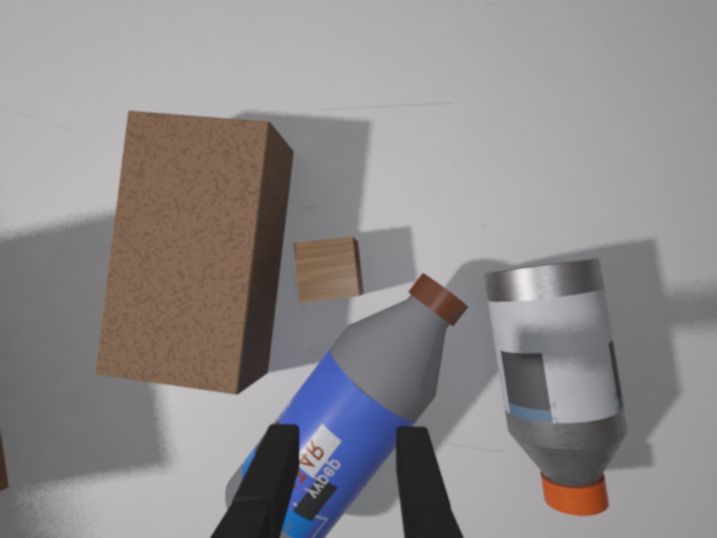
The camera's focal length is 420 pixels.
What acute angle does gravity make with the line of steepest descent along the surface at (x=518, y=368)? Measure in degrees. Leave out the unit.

36

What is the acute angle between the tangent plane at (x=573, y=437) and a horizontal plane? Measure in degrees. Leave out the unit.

12

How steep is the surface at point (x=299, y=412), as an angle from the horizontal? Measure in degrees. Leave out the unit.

48

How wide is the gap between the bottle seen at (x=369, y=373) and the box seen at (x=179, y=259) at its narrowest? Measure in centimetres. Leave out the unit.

2.2

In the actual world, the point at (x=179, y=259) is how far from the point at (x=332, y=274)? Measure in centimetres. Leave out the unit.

7.9

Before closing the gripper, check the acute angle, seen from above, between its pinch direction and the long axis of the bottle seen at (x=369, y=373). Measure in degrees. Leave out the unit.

53

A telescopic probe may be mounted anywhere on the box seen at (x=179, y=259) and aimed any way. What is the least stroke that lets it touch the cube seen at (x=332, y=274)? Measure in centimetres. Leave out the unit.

1.5

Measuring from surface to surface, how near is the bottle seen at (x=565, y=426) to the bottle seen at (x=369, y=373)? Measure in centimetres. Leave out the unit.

1.1

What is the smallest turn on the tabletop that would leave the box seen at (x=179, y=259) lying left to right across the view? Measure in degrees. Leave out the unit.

83

